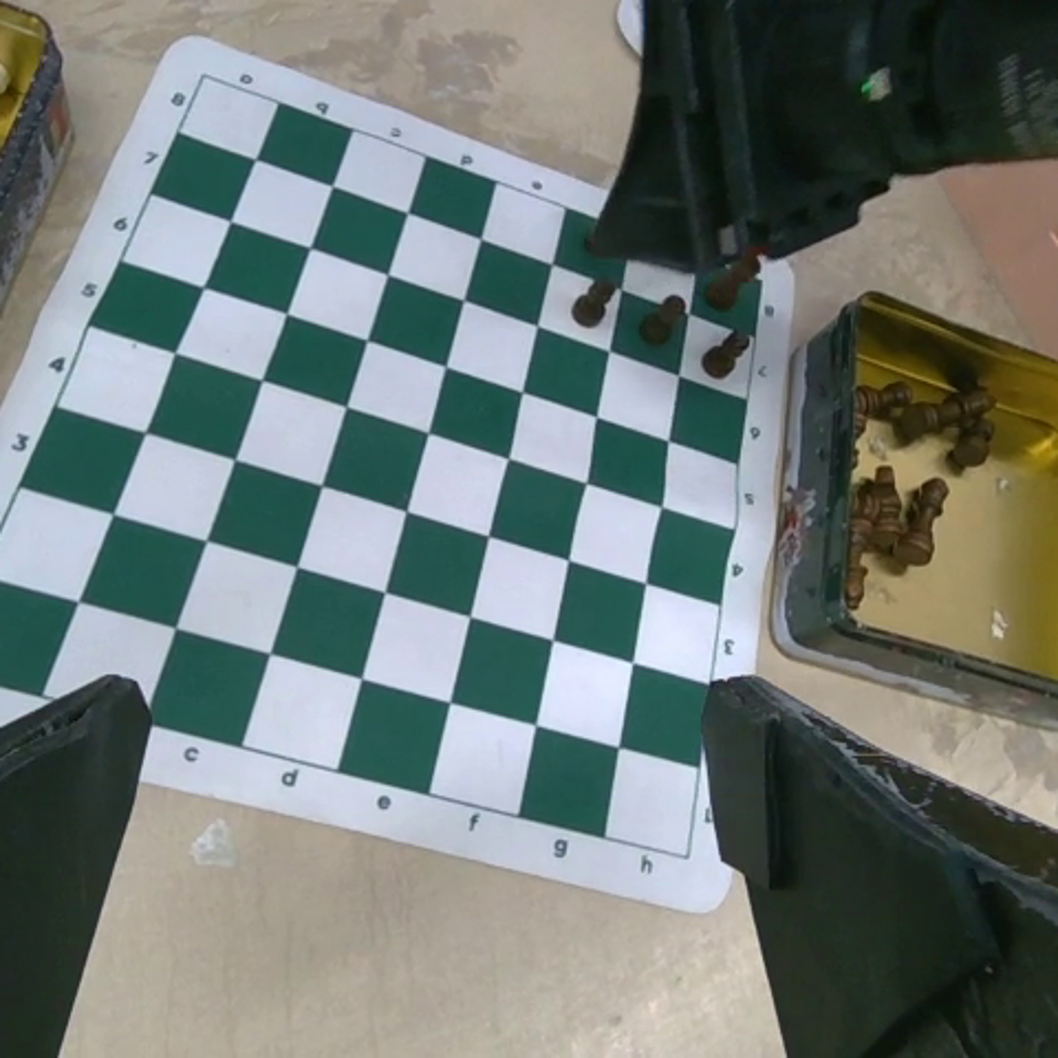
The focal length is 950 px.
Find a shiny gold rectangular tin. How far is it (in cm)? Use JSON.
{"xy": [1012, 629], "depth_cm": 46.7}
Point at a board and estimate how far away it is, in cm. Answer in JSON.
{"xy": [364, 505], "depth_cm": 39.8}
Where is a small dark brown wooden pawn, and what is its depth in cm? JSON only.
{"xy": [591, 307], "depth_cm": 44.7}
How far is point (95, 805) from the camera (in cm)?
12.7
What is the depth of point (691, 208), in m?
0.32
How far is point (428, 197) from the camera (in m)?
0.46
